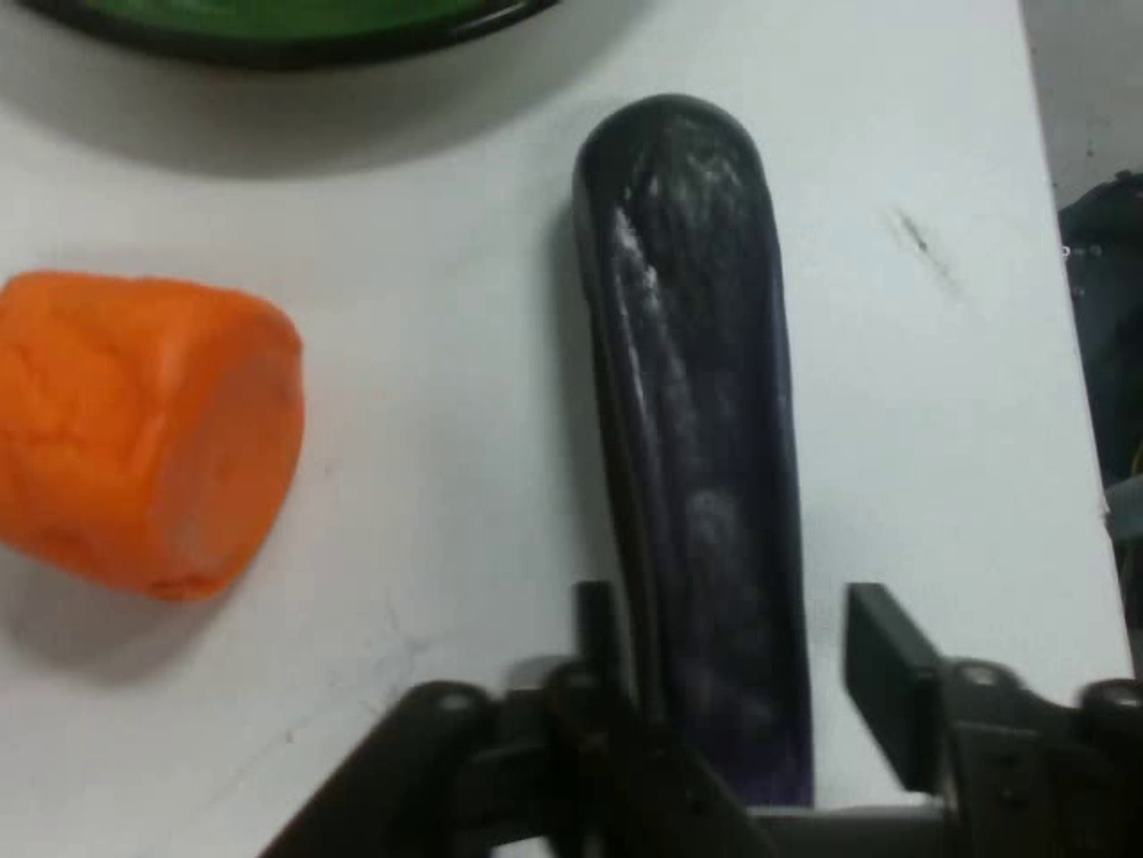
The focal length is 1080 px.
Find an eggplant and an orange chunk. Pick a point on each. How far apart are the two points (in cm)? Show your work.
Eggplant: at (699, 394), depth ≈ 21.3 cm
Orange chunk: at (143, 431), depth ≈ 17.8 cm
Gap across the image ≈ 9.6 cm
Depth gap = 21.3 - 17.8 = 3.5 cm
Distance = √(gap across the image² + depth gap²) = √(9.6² + 3.5²) = 10.2 cm
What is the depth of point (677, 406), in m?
0.212
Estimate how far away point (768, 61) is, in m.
0.260
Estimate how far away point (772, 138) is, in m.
0.256
